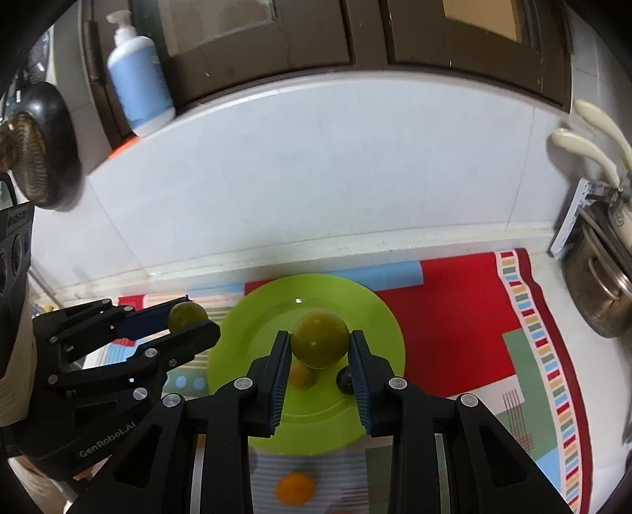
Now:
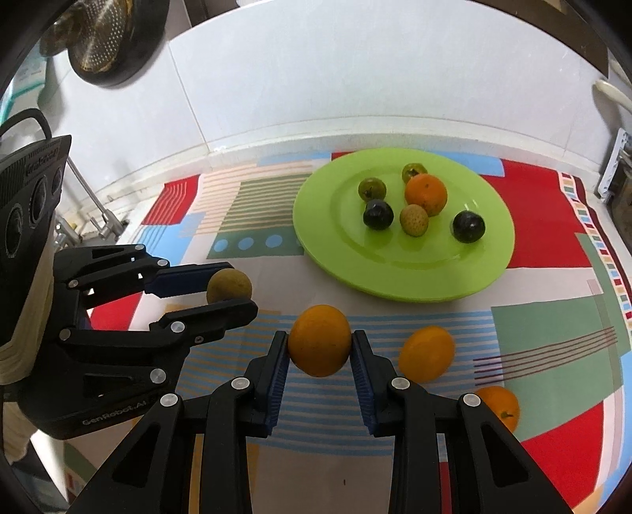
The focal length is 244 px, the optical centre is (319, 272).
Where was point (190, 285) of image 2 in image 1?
moved
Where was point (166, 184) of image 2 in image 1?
[120, 298]
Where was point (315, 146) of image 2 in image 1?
[229, 277]
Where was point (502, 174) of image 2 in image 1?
[420, 281]
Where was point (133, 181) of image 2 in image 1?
[94, 288]
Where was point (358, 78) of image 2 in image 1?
[254, 211]
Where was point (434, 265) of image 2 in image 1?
[314, 418]
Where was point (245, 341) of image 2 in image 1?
hidden
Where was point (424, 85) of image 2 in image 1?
[325, 205]
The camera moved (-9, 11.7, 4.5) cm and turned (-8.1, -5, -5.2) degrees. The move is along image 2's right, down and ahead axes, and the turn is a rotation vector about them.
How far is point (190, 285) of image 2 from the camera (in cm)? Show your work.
Same point in image 1: it moved, so can't triangulate
Estimated depth ≈ 13.3 cm
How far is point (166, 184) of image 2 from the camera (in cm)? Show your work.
Same point in image 1: (120, 298)
Lens distortion: too large to triangulate
Estimated depth ≈ 34.2 cm
